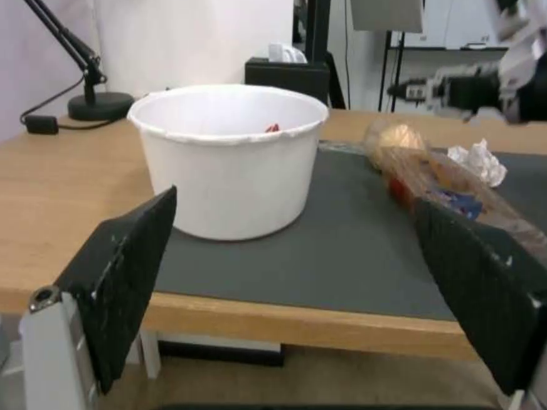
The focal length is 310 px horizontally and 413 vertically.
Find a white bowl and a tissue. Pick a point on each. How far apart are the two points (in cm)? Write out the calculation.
White bowl: at (241, 177), depth ~ 30.3 cm
Tissue: at (477, 160), depth ~ 44.9 cm
Difference in the image plane ~ 33.8 cm
Depth difference = 44.9 - 30.3 = 14.6 cm
Straight-line distance = sqrt(difference in the image plane**2 + depth difference**2) = sqrt(33.8**2 + 14.6**2) = 36.8 cm
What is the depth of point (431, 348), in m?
0.28
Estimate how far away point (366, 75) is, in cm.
291.4
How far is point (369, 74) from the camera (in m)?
2.91
